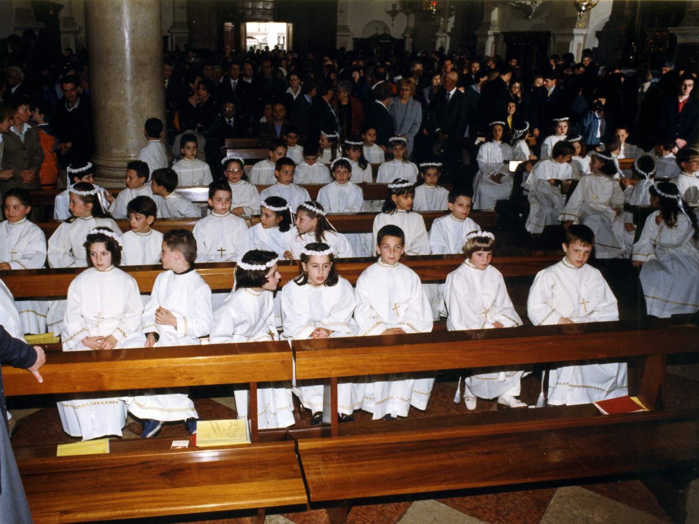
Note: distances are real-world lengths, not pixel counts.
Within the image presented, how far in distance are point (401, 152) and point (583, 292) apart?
4.12 metres

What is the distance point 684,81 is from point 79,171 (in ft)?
29.2

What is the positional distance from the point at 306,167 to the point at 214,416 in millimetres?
4673

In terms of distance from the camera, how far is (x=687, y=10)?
1189cm

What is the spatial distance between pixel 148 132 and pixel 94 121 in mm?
743

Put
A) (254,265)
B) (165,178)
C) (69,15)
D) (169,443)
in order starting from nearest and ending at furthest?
1. (169,443)
2. (254,265)
3. (165,178)
4. (69,15)

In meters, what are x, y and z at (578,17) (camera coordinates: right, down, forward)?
(5.90, -6.29, 15.89)

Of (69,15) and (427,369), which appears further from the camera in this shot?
(69,15)

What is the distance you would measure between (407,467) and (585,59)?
11315mm

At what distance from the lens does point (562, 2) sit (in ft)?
54.1

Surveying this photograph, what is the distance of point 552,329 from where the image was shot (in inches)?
135

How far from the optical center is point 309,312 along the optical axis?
4.23 meters

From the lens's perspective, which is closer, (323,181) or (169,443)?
(169,443)

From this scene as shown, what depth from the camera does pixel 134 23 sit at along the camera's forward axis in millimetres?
6770

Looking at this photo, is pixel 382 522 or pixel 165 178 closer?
pixel 382 522

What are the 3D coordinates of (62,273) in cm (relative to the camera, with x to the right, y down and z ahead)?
(-197, 8, 423)

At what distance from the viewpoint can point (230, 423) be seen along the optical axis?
3.23 meters

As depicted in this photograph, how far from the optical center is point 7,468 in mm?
2381

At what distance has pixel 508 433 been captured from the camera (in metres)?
3.25

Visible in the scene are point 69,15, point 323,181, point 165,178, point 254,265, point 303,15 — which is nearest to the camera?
point 254,265

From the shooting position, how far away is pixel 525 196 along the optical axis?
9.22 m

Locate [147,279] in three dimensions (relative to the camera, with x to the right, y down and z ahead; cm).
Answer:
(-142, 12, 433)

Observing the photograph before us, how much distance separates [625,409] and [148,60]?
6.02 m
